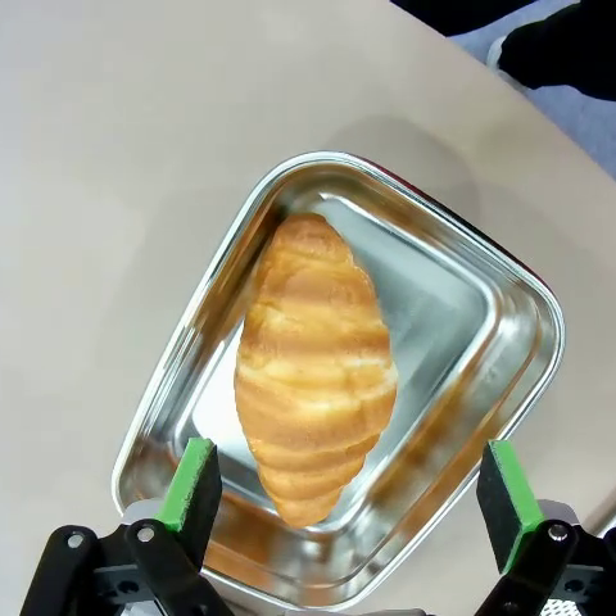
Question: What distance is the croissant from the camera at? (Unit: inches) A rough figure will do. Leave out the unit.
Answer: 7

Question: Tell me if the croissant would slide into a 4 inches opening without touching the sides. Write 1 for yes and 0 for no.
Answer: 1

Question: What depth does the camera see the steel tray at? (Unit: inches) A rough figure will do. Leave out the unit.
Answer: 8

